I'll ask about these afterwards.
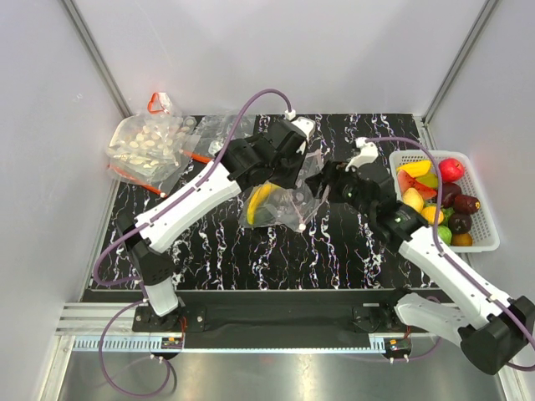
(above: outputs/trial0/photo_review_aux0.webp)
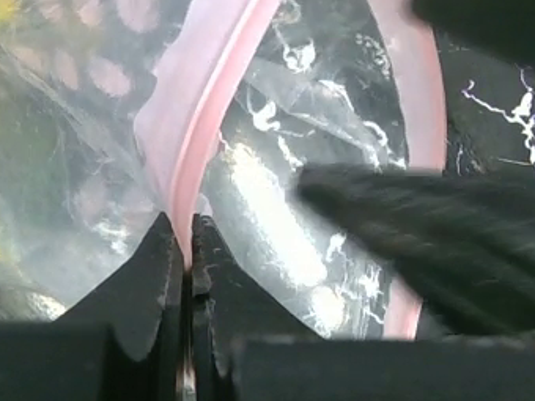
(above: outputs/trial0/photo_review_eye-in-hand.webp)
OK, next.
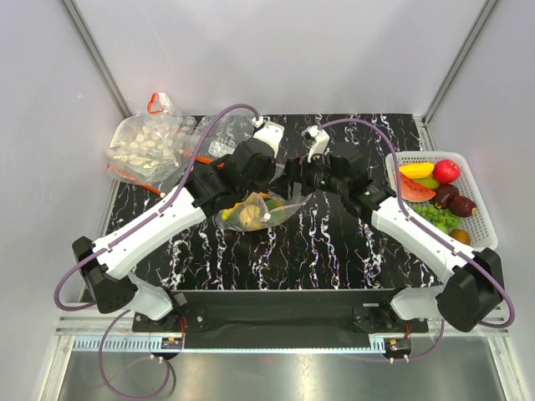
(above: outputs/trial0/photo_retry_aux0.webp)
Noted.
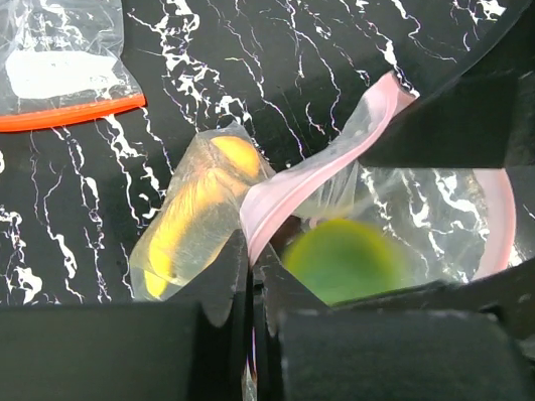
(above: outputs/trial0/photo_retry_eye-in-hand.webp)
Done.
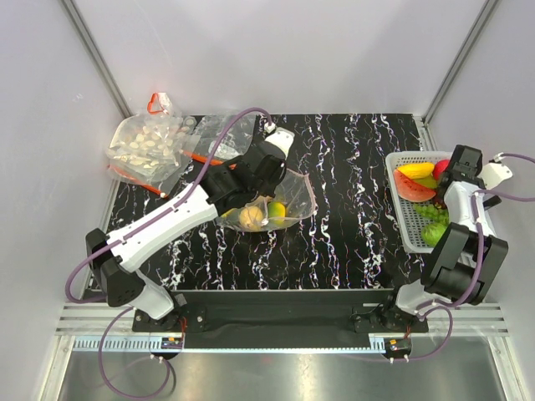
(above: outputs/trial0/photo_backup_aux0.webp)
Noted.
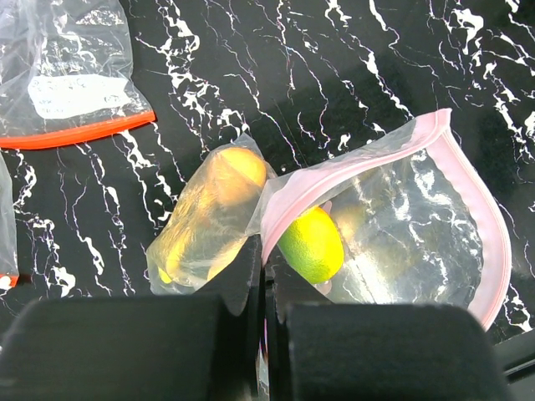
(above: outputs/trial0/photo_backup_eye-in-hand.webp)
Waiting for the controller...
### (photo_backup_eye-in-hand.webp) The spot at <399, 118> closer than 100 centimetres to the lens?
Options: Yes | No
Yes

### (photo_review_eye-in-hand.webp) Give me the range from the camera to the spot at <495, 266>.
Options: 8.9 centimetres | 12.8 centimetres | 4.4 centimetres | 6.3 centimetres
12.8 centimetres

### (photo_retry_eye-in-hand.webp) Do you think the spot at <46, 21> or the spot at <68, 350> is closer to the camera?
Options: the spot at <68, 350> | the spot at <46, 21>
the spot at <68, 350>

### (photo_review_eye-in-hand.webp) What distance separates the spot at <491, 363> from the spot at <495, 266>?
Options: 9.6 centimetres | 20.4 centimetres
9.6 centimetres

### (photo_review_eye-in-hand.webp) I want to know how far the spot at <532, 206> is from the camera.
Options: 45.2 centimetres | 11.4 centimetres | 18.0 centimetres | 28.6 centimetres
11.4 centimetres

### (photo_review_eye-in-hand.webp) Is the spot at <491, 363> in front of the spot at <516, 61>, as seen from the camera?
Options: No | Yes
Yes

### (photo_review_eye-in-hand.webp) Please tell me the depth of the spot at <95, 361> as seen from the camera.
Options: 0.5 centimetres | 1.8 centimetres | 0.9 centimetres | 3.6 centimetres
3.6 centimetres

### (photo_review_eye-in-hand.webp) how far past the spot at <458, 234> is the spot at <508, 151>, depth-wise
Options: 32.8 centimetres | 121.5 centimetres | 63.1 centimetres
32.8 centimetres

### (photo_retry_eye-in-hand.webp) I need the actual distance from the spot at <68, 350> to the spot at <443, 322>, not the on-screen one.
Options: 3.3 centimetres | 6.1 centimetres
3.3 centimetres

